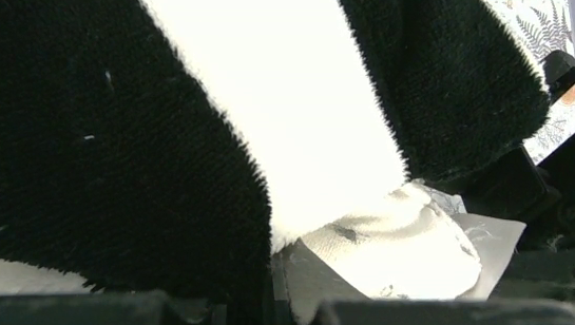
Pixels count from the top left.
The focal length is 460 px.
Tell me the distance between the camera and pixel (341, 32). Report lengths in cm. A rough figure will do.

About 12 cm.

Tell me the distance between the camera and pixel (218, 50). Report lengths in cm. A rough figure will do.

About 10 cm.

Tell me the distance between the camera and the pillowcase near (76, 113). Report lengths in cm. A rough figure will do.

About 8 cm.

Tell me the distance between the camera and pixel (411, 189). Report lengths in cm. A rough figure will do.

About 17 cm.

